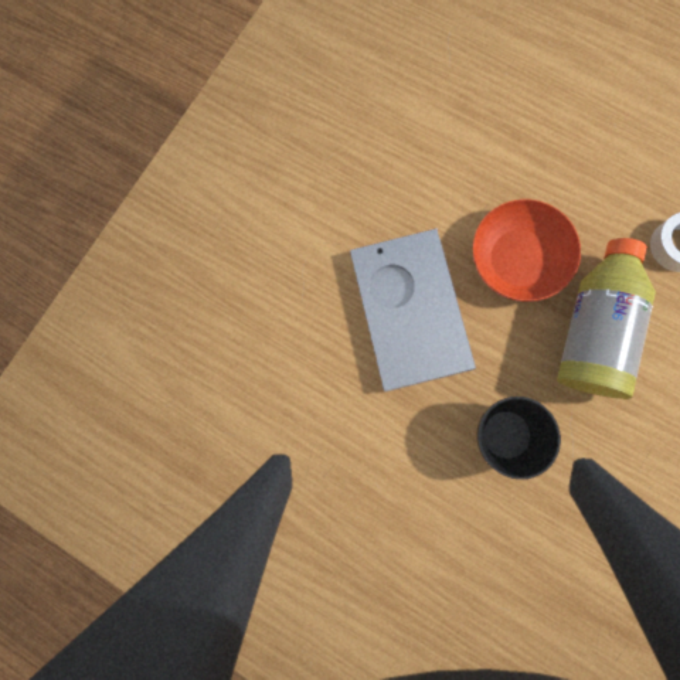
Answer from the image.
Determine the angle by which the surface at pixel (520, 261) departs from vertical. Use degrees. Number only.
90
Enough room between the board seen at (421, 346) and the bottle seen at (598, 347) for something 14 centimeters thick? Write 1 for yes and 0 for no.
0
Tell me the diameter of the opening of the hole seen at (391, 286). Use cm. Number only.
4
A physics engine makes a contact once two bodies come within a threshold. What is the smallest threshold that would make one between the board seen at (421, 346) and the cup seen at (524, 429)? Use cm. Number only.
3
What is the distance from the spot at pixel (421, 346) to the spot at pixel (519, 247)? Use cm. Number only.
13
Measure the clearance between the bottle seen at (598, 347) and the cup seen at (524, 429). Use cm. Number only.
3
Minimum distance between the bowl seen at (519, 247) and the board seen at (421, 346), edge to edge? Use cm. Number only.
2
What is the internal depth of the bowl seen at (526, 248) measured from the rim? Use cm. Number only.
2
